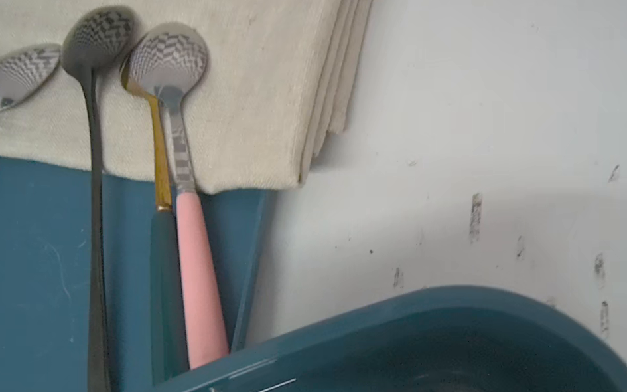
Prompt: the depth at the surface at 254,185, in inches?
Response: 7.8 in

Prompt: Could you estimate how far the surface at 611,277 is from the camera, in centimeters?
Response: 18.0 cm

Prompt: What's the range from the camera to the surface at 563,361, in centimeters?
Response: 11.9 cm

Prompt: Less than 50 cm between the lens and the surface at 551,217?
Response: yes

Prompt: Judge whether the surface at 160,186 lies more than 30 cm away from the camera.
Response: no

